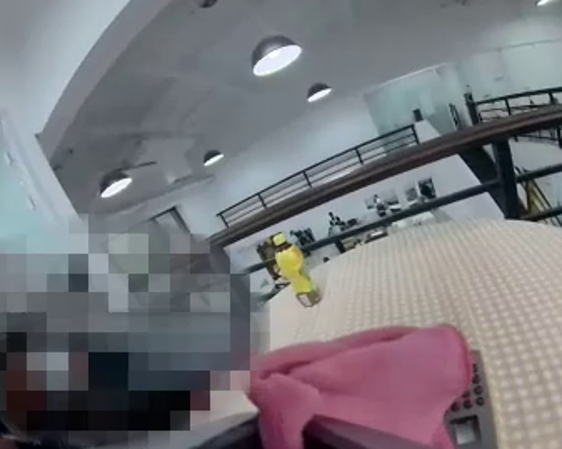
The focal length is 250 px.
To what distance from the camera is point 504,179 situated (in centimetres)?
74.2

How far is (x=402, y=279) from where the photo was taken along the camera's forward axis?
483 millimetres

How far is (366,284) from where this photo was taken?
0.536 metres

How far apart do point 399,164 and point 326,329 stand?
0.626 m

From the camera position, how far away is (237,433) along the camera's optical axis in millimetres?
68

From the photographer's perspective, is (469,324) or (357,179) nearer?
(469,324)

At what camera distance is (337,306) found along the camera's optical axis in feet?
1.676

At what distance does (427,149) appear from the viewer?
0.776 m

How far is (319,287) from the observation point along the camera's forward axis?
626mm

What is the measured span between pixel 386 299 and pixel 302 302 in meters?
0.209

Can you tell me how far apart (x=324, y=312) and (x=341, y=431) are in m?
0.468

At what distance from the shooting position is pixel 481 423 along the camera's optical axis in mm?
168

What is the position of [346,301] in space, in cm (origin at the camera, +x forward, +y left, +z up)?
(51.4, -14.2, -16.2)

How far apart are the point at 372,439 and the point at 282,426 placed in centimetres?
3.1

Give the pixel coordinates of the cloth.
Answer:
[359, 379]

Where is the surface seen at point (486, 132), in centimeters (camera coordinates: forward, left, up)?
(70.7, -66.3, 33.9)
